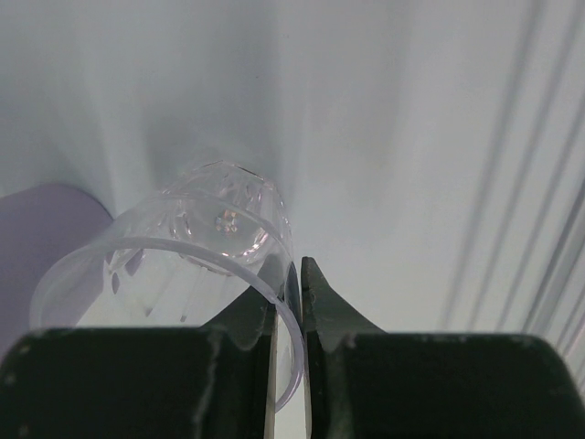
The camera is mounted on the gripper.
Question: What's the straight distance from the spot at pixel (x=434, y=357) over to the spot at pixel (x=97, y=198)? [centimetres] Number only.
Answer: 20.4

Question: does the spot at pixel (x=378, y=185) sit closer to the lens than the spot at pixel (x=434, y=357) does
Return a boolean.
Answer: False

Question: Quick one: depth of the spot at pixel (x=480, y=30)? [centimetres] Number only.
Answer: 14.2

